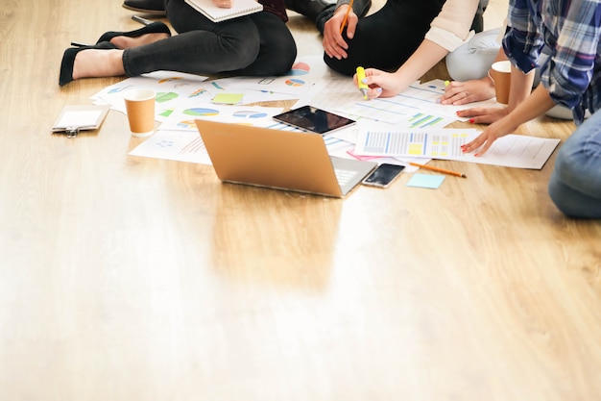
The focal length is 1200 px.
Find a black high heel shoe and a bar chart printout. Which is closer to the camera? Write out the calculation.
Black high heel shoe: pixel (137, 32), depth ~ 379.7 cm
Bar chart printout: pixel (414, 143), depth ~ 317.3 cm
Comparison: 317.3 < 379.7
Closer: bar chart printout
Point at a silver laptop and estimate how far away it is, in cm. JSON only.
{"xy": [278, 159], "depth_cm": 289.9}
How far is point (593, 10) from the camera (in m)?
2.703
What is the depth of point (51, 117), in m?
3.406
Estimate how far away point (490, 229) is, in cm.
282.4
